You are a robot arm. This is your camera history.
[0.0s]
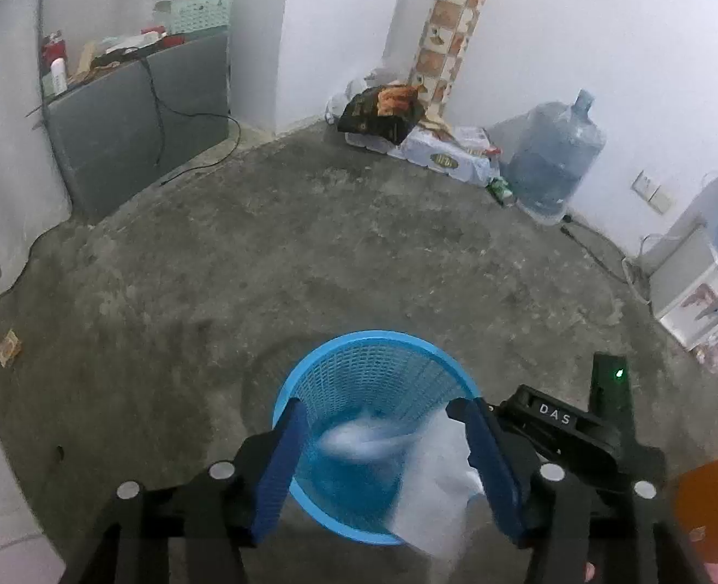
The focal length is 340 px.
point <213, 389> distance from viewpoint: 55 cm
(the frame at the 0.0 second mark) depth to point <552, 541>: 5 cm
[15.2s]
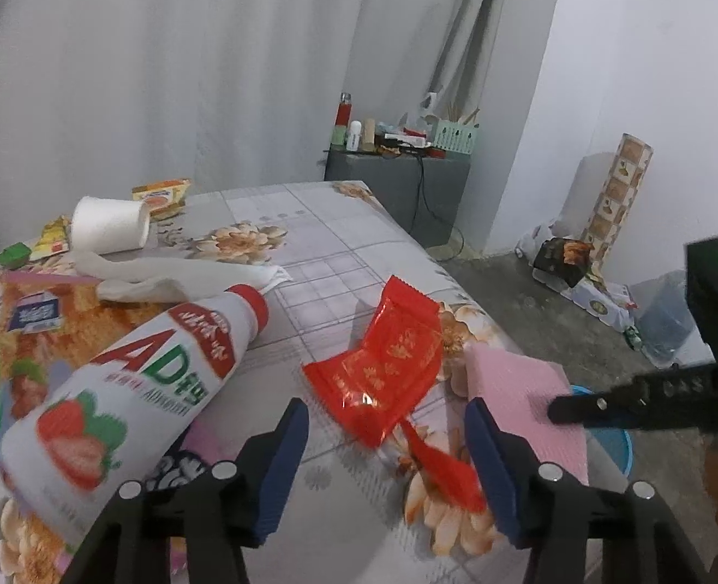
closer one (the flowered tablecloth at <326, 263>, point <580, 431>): point <580, 431>
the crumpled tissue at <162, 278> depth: 21 cm
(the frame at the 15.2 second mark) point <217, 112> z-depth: 83 cm
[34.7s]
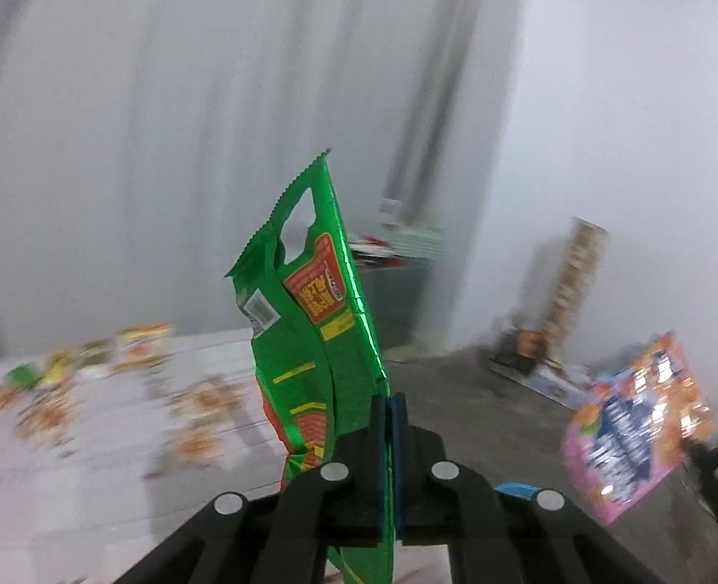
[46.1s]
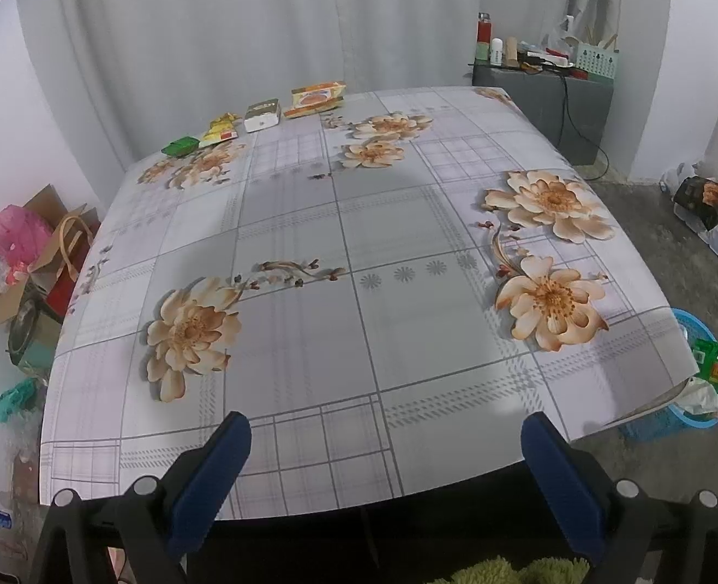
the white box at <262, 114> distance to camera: 48 cm
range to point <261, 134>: 48 cm
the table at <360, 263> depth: 26 cm
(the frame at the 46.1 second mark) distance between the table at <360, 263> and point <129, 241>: 32 cm
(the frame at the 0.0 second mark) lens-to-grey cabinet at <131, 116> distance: 65 cm
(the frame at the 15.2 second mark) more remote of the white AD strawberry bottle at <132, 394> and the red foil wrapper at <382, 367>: the red foil wrapper
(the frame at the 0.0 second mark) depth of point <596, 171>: 96 cm
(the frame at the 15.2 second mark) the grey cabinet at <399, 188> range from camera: 114 cm
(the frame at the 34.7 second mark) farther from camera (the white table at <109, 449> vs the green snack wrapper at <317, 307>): the white table
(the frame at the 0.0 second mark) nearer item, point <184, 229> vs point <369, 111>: point <184, 229>
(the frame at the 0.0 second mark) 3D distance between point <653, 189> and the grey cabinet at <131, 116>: 168 cm
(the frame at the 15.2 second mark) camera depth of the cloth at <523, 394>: 19 cm
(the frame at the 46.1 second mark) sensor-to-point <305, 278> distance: 26 cm
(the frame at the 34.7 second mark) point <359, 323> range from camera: 13 cm
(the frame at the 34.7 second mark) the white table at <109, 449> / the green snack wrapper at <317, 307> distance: 38 cm
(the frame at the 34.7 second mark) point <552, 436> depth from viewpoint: 108 cm
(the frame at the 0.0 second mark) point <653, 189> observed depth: 84 cm
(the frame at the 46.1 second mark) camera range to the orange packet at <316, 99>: 50 cm
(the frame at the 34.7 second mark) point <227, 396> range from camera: 44 cm
